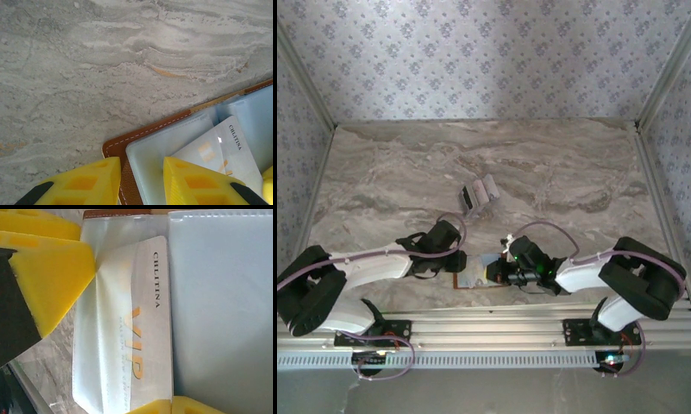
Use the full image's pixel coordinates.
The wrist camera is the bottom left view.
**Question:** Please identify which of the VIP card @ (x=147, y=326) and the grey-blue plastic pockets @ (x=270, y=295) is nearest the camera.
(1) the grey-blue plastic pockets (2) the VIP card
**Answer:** (1)

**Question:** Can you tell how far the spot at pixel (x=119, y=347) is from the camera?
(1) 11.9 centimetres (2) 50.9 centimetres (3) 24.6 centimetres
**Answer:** (1)

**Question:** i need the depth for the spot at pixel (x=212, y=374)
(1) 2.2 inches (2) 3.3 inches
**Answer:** (2)

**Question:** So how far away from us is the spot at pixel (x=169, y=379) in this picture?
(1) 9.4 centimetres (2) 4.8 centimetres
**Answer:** (1)

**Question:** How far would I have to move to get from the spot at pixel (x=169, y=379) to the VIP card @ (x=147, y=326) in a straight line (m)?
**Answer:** 0.020 metres

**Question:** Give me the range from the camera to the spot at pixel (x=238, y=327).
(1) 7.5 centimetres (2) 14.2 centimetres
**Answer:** (1)

